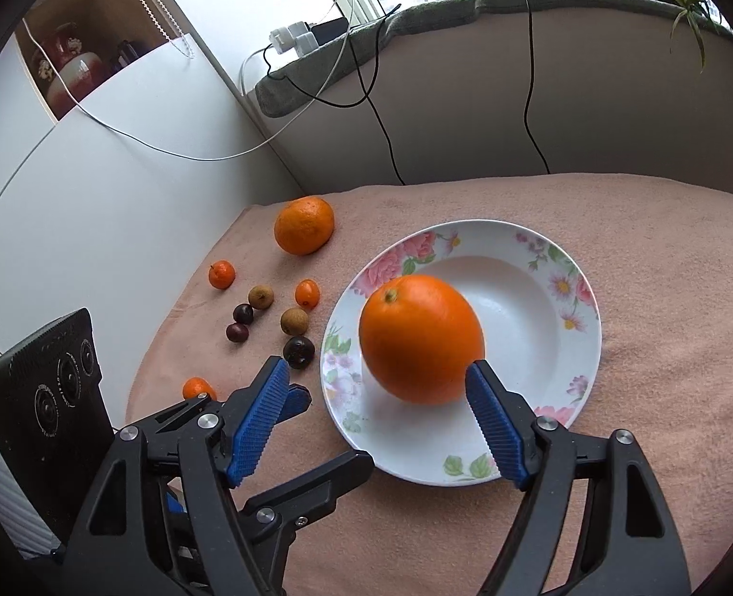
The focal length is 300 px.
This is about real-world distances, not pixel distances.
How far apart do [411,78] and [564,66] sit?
0.688 ft

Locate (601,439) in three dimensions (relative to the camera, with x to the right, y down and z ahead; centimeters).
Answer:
(7.0, 4.4, 6.0)

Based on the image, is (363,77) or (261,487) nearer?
(261,487)

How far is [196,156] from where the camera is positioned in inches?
16.23

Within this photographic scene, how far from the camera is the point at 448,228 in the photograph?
0.21 metres

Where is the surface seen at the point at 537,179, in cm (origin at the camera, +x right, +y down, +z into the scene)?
(17.0, -11.7, 24.0)

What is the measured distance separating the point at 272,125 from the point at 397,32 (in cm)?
32.2

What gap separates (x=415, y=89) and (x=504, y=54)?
0.14 meters

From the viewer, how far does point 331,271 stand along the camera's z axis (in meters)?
0.29

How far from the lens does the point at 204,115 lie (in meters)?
0.40

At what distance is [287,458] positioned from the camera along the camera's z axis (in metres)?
0.19

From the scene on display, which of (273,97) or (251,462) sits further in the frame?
(273,97)

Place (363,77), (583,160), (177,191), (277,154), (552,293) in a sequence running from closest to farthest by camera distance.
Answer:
(552,293) < (583,160) < (363,77) < (177,191) < (277,154)

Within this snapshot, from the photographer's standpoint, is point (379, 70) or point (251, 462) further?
point (379, 70)

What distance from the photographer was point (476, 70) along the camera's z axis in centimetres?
27.1

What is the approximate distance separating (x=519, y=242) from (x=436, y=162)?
30.0cm

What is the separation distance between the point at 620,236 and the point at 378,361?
0.21 meters

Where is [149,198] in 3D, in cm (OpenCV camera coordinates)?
(-34.7, -15.4, 35.6)

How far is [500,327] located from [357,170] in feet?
1.41

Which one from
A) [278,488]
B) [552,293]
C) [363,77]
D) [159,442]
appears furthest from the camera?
[363,77]

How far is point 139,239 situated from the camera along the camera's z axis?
0.35 meters

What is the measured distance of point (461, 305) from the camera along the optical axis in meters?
0.14

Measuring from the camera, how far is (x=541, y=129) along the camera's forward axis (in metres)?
0.30
